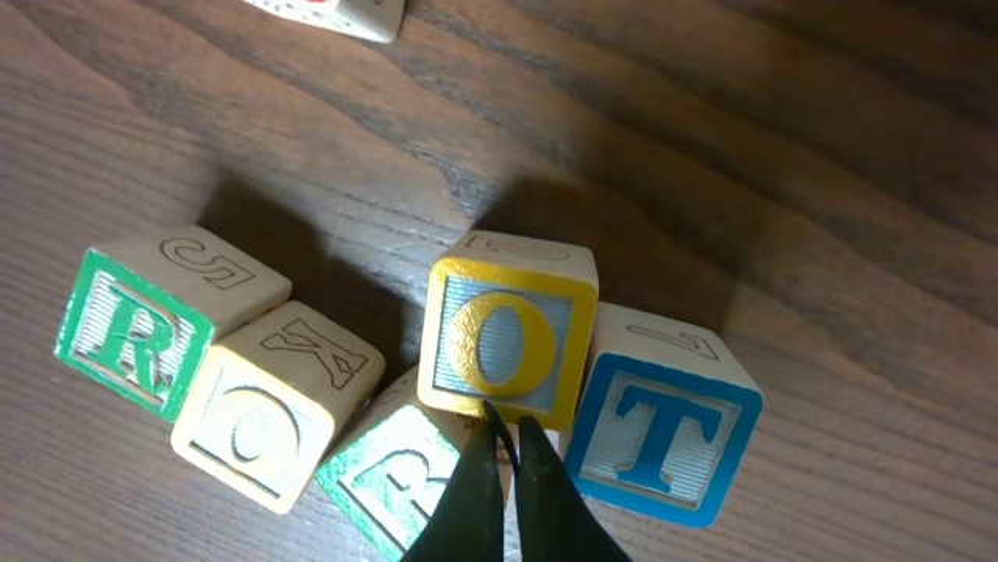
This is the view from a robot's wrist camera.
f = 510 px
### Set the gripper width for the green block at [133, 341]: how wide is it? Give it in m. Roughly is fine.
0.03 m

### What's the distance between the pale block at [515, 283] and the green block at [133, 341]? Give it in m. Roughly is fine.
0.08 m

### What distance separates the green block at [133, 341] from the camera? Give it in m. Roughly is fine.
0.10 m

